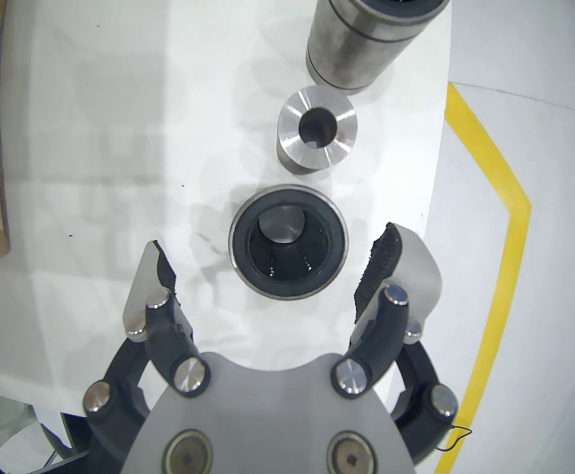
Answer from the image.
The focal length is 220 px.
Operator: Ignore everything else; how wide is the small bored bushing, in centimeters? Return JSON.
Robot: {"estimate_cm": 3.8}
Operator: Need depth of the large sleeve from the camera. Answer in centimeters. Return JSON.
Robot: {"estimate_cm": 8.6}
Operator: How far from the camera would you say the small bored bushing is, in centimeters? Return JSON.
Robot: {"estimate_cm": 10.9}
